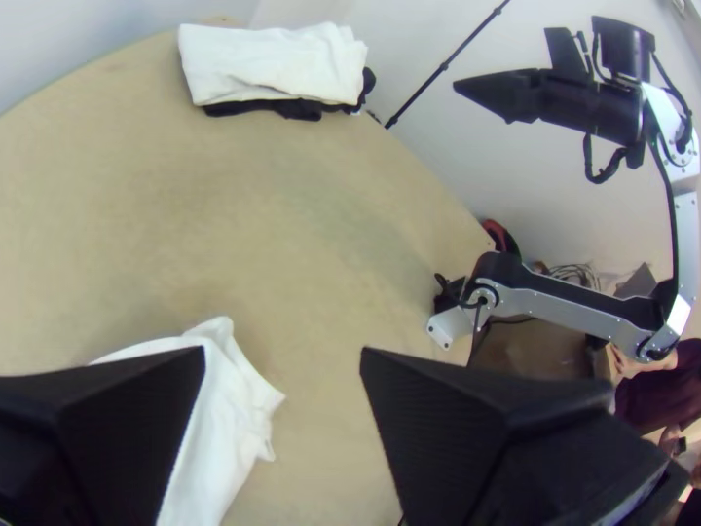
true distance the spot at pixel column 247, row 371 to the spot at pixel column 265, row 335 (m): 0.057
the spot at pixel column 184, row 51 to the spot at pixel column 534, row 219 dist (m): 2.177
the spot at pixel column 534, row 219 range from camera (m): 1.991
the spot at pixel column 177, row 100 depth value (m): 0.392
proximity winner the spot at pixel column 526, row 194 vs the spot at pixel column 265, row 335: spot at pixel column 265, row 335
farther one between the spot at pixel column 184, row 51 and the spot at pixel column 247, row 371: spot at pixel column 184, row 51
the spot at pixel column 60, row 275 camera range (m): 0.238
